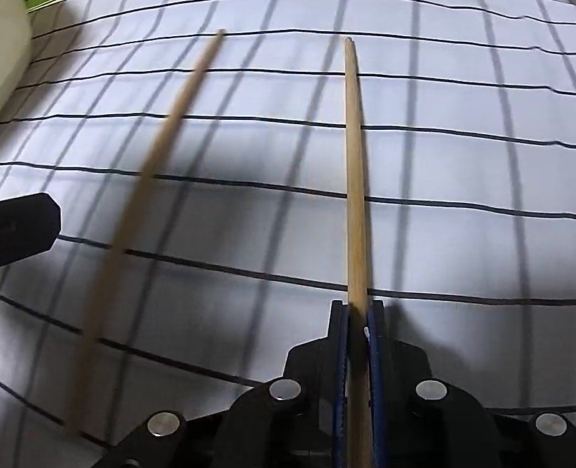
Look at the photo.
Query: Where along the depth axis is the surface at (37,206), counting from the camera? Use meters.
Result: 0.10 m
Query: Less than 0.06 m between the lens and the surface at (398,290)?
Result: no
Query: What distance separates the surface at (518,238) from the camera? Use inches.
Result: 5 in
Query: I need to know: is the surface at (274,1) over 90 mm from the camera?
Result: yes
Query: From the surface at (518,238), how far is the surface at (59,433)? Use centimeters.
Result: 20 cm
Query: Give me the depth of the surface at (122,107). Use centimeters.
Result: 20 cm
